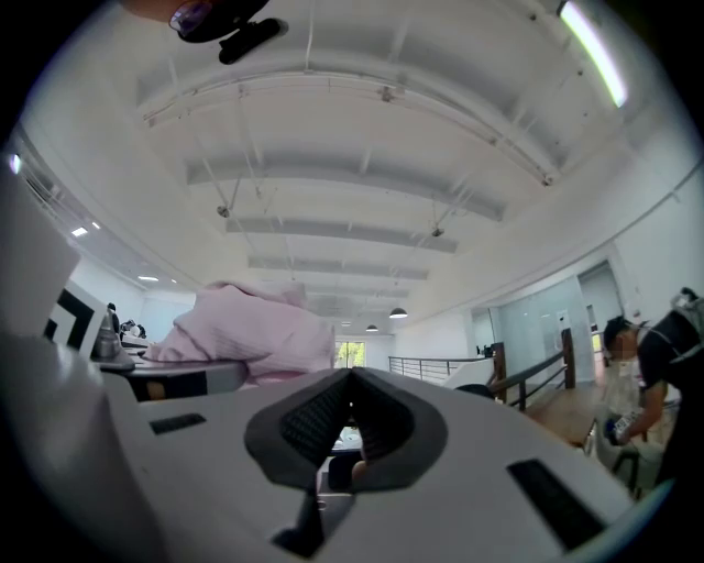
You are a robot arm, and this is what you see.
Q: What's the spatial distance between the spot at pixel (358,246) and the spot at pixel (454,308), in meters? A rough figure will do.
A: 2.9
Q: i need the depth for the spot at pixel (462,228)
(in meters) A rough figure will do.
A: 3.2
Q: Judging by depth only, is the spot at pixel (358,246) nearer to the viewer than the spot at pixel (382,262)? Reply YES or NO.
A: YES
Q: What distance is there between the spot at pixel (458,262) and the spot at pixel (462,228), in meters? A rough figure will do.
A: 1.1
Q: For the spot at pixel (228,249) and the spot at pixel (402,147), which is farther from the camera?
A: spot at pixel (228,249)
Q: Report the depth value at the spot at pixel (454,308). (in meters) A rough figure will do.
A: 3.9
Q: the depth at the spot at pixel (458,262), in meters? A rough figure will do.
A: 3.9
